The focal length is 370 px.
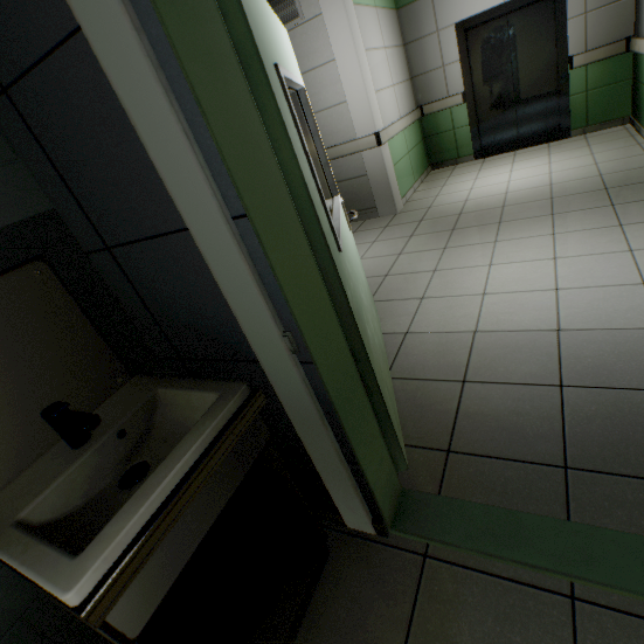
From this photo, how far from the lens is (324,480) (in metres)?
1.56

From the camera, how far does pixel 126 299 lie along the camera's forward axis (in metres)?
1.45

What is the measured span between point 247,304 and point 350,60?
15.4 ft

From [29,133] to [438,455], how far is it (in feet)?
6.64

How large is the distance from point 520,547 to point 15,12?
220 cm

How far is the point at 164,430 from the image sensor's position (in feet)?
4.18

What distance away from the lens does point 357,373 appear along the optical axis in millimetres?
1416

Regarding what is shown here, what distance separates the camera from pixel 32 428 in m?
1.23

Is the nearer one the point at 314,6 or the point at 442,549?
the point at 442,549

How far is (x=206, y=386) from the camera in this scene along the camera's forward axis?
4.03 feet

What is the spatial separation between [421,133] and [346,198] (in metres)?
2.33

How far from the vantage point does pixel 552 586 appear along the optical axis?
4.18 ft

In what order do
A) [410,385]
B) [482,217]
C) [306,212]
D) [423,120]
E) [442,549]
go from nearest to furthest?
[306,212], [442,549], [410,385], [482,217], [423,120]

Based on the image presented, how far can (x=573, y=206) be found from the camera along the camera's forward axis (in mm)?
3643

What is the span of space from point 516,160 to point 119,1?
6349 millimetres

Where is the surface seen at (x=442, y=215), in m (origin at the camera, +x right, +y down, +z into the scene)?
(1.57, -1.39, 4.71)

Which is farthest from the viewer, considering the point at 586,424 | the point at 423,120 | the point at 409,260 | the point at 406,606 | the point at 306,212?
the point at 423,120

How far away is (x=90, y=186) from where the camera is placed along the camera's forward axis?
1159mm

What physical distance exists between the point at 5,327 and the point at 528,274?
10.4ft

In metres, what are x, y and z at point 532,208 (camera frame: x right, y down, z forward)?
(2.32, -1.25, 3.94)

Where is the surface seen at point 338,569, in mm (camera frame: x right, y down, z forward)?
(73, 1021, 1586)

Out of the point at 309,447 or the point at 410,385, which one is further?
the point at 410,385

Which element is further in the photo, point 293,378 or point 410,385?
point 410,385
